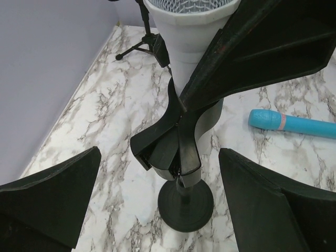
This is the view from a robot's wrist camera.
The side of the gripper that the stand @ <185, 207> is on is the right.
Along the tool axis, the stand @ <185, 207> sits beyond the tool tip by 5.4 cm.
